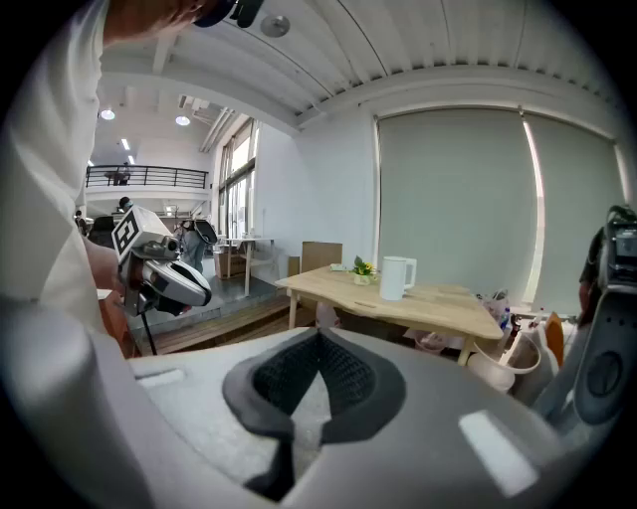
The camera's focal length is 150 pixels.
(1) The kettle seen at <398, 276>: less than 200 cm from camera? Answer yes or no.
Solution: yes
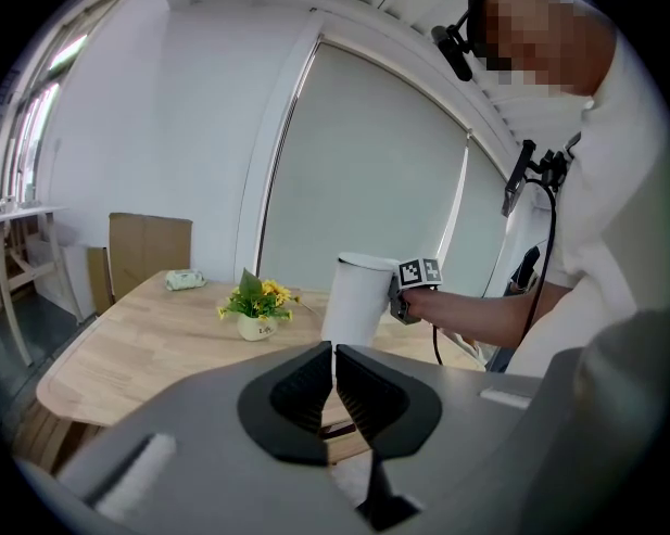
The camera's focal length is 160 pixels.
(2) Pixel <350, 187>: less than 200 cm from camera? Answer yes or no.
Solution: yes
